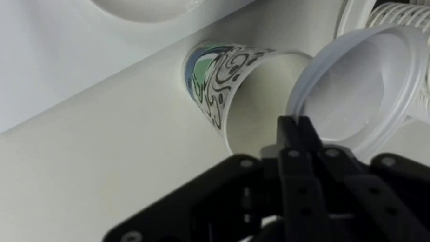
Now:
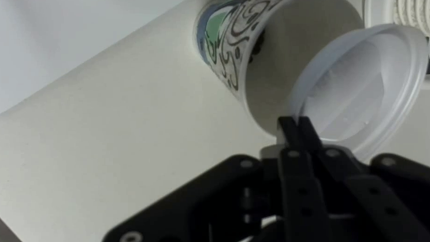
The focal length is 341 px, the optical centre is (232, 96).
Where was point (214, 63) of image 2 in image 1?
[200, 102]
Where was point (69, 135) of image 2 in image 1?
[63, 154]
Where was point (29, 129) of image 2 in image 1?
[27, 147]
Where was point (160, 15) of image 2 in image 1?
[156, 52]
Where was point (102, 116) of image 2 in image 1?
[95, 138]
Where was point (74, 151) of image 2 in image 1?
[66, 170]
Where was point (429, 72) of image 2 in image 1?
hidden
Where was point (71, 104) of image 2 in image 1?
[69, 126]
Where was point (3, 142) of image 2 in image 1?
[3, 158]
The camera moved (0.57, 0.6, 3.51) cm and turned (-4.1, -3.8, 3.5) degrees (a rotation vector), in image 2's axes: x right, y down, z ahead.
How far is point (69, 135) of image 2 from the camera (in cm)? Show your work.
Same point in image 1: (63, 154)
Lens distortion: small
Without the rotation = (63, 154) rotated by (4.1, 3.8, -3.5) degrees = (95, 137)
Shift in x = 95 - 69 = 26 px
Pixels from centre = 95 - 232 = -137 px
Depth = (focal length × move right - pixels from centre × move ahead) / shift = (341 × 0.57 - (-137) × 3.51) / 26 = (194.37 - (-480.87)) / 26 = 675.24 / 26 = 26.0 cm
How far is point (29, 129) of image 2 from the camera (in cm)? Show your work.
Same point in image 1: (27, 147)
Lens distortion: small
Without the rotation = (27, 147) rotated by (4.1, 3.8, -3.5) degrees = (61, 132)
Shift in x = 61 - 29 = 32 px
Pixels from centre = 61 - 232 = -171 px
Depth = (focal length × move right - pixels from centre × move ahead) / shift = (341 × 0.57 - (-171) × 3.51) / 32 = (194.37 - (-600.21)) / 32 = 794.58 / 32 = 24.8 cm
